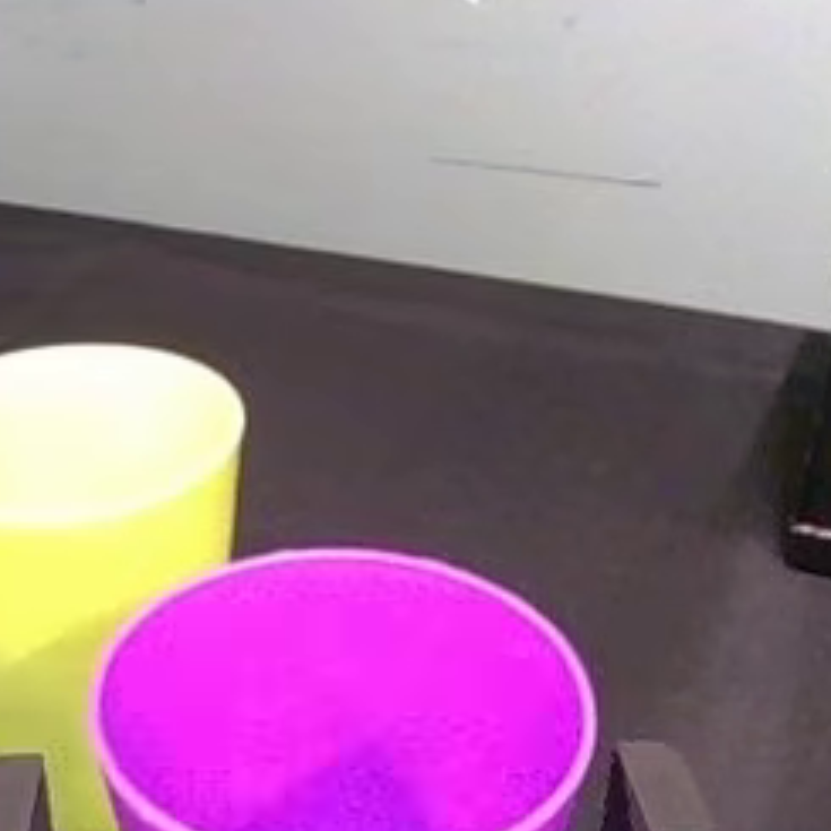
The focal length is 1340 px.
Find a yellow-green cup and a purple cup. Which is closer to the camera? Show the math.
Yellow-green cup: pixel (62, 479), depth ≈ 26.7 cm
Purple cup: pixel (347, 734), depth ≈ 20.8 cm
Compare the depths: 20.8 < 26.7
Closer to the camera: purple cup
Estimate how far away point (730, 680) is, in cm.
29.4
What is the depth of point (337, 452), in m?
0.384
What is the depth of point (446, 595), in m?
0.191
